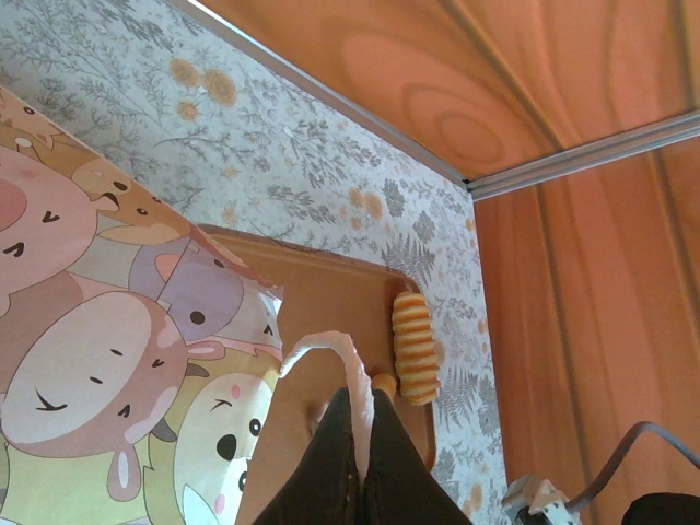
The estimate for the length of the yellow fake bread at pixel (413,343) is 146 mm.
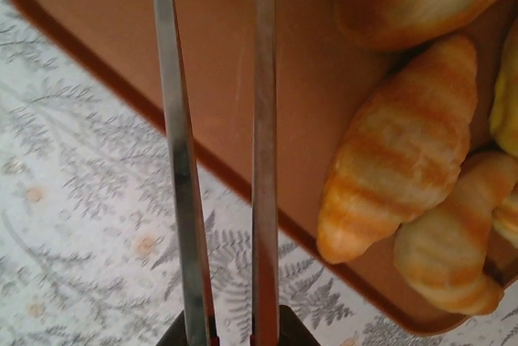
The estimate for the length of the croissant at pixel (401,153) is 133 mm.
